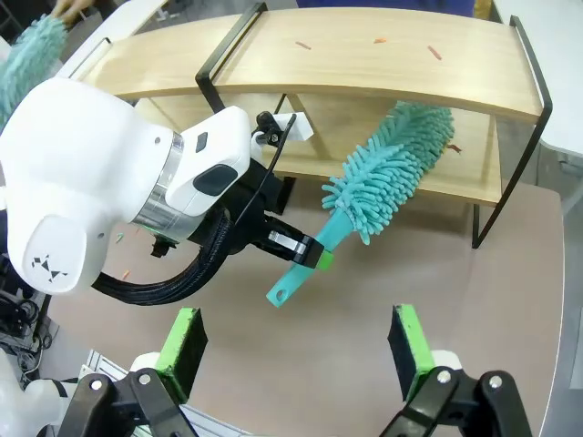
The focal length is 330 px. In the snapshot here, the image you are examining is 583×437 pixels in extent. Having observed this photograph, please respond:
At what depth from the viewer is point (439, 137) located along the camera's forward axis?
437mm

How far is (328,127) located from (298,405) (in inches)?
18.89

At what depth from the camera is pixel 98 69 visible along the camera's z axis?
53.7 centimetres

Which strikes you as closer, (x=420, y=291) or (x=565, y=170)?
(x=420, y=291)

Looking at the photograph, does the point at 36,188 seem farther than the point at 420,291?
No

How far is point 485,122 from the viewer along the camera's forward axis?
1.556ft

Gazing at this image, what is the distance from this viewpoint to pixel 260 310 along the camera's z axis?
598mm

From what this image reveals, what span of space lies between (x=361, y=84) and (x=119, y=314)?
2.237ft

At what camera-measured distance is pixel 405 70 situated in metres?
0.32

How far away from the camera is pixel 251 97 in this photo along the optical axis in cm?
63.3

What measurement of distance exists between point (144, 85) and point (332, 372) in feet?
1.83

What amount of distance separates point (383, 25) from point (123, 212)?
1.258 feet

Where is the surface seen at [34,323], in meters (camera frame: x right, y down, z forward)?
(-1.764, 0.678, 1.686)

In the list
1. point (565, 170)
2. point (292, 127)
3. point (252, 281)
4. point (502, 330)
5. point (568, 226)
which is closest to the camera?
point (292, 127)

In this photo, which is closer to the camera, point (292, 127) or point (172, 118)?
point (292, 127)

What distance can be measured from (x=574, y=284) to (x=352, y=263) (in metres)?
1.39

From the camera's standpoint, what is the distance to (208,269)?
257mm

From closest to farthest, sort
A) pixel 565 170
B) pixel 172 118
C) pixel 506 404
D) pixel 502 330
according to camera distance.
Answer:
pixel 506 404 → pixel 502 330 → pixel 172 118 → pixel 565 170

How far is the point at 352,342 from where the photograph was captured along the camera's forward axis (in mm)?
533

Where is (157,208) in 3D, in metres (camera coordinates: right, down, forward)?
(-0.102, -0.013, 0.235)

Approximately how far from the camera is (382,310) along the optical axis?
545 millimetres

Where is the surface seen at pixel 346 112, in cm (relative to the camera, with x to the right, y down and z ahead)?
(9.6, -19.8, 55.3)

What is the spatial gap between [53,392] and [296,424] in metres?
0.56
